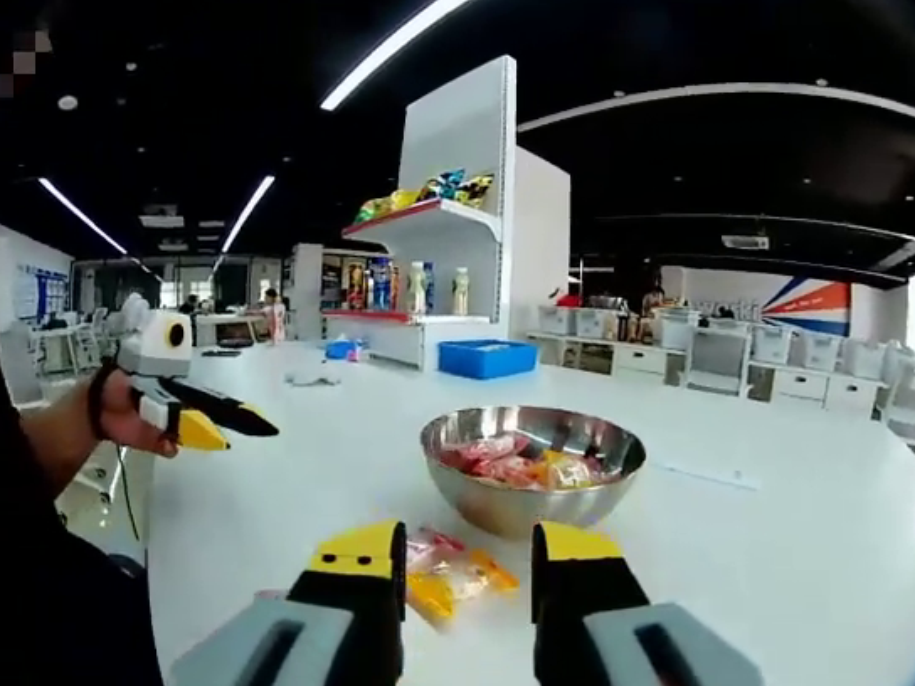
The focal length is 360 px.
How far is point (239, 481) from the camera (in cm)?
33.5
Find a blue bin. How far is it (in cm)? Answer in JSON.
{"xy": [473, 357], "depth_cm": 99.6}
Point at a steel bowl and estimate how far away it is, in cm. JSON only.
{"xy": [507, 511], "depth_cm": 22.8}
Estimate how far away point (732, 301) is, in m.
6.012
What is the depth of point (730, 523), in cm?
26.8
